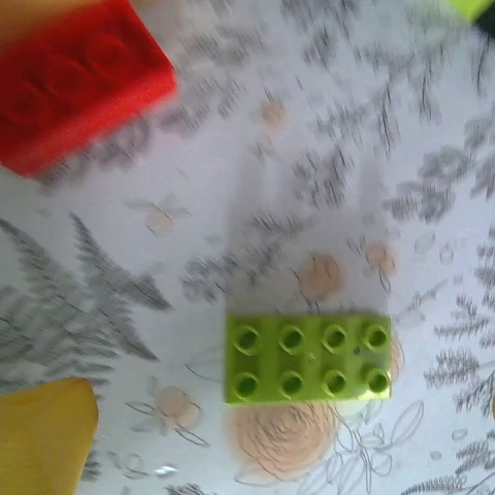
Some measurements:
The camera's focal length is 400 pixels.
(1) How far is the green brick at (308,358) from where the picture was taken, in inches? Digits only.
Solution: 5.8
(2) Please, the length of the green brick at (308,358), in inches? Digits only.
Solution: 2.5
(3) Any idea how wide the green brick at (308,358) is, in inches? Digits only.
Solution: 1.3
